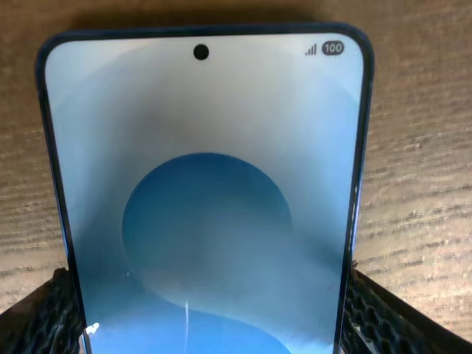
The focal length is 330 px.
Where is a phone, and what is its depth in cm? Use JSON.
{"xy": [205, 118], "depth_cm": 6.9}
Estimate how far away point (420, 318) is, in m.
0.064
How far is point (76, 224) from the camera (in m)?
0.078
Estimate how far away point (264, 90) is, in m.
0.067
